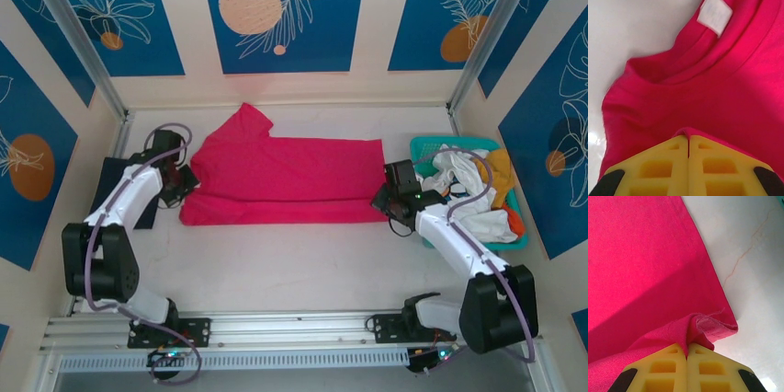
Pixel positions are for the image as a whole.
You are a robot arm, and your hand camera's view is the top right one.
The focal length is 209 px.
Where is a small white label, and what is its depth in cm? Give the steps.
Position in the image: (714, 15)
Endpoints: (700, 6), (727, 21)
Span in pixels = sqrt((727 - 700)^2 + (21 - 6)^2) = 31 px
Actual span: about 2.6 cm
Distance from the camera = focal length * actual span / span in pixels = 209 * 2.6 / 31 = 17.5 cm
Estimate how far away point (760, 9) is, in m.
0.177
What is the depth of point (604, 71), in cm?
17.3
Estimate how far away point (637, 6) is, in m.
0.170
